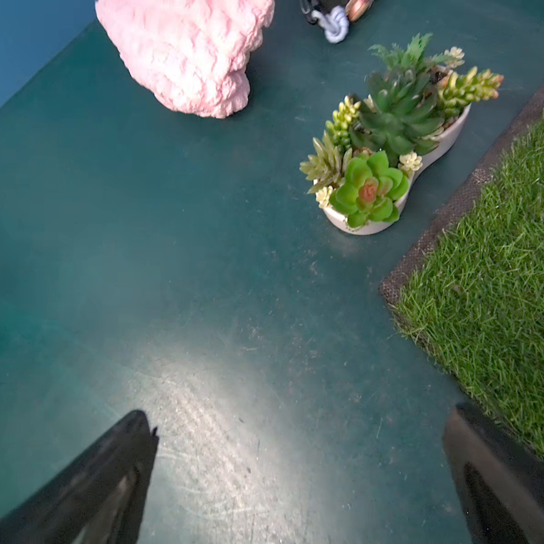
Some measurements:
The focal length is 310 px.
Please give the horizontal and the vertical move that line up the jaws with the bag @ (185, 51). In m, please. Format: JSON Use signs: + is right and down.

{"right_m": -0.110, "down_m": -0.124}

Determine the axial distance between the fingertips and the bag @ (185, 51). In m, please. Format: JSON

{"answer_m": 0.288}

